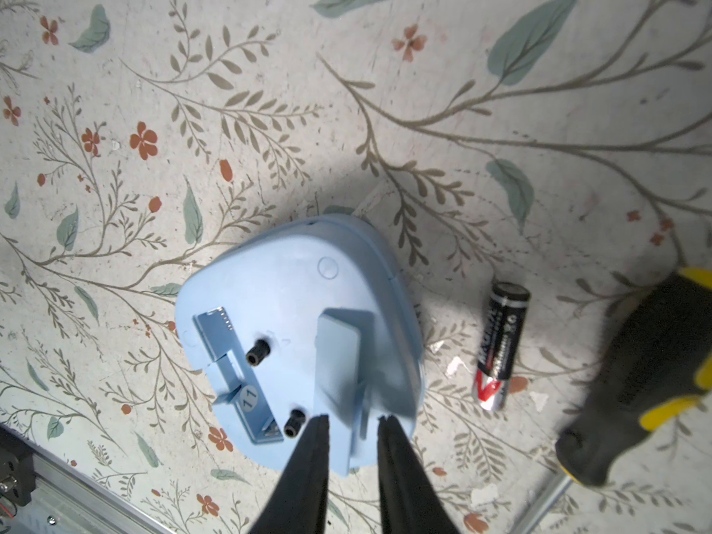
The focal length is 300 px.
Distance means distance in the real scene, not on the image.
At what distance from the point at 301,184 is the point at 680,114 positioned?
0.433ft

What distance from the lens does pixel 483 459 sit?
146mm

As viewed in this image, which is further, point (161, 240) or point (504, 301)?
point (161, 240)

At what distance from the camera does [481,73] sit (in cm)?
10.3

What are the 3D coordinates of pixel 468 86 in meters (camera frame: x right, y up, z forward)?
(0.040, 0.060, 0.106)

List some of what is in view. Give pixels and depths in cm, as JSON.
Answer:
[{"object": "alarm", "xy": [275, 285], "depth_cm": 10.3}, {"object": "table", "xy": [404, 115], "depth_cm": 11.4}, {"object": "screwdriver", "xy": [653, 369], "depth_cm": 9.4}]

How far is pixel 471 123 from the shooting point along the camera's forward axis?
10.8 centimetres

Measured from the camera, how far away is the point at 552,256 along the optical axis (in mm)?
113

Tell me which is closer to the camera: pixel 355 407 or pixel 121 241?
pixel 355 407

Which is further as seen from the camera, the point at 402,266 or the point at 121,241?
the point at 121,241

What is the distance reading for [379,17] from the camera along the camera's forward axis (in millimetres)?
107

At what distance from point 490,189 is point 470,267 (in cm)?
2.9

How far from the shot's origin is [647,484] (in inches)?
5.01

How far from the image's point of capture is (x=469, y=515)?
157 millimetres

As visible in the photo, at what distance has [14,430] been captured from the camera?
267 millimetres

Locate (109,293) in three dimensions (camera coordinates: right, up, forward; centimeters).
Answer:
(-15.2, -1.5, 18.5)

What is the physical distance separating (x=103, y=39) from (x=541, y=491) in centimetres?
28.6

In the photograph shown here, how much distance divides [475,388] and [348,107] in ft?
0.390
